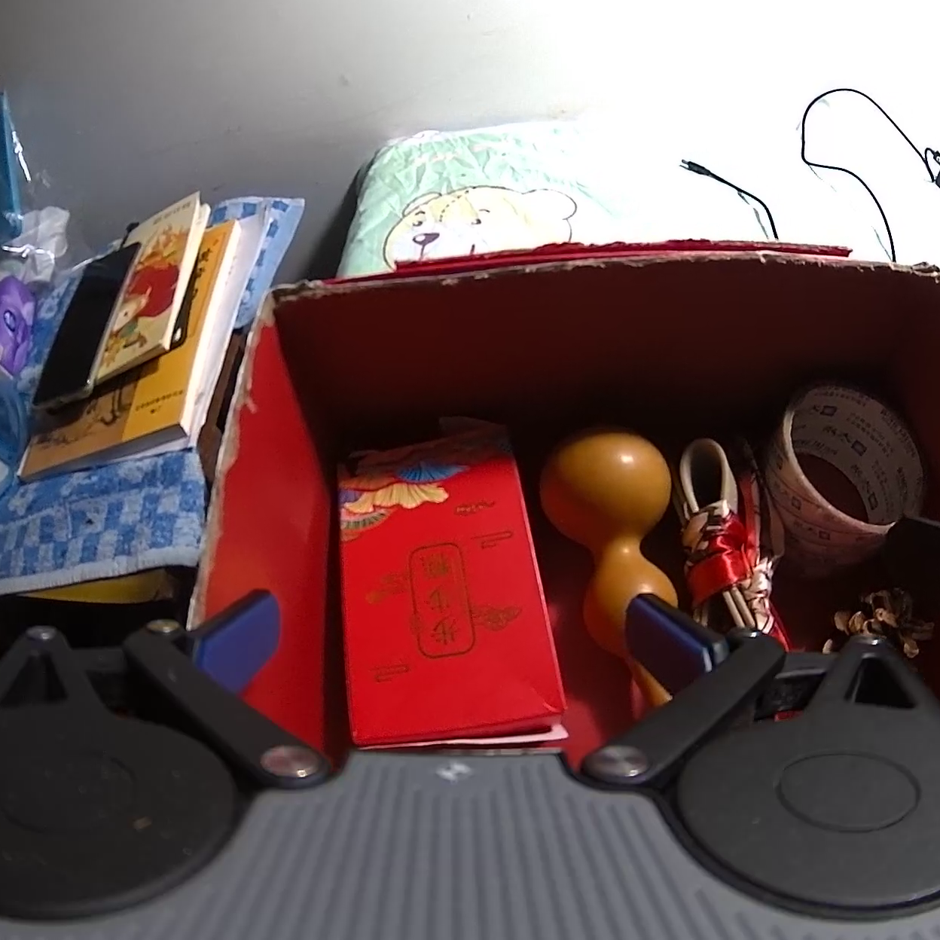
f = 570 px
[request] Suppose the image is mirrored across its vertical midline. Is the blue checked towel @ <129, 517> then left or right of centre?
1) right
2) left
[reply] 1
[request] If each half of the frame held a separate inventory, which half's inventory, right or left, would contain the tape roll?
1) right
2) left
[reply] 1
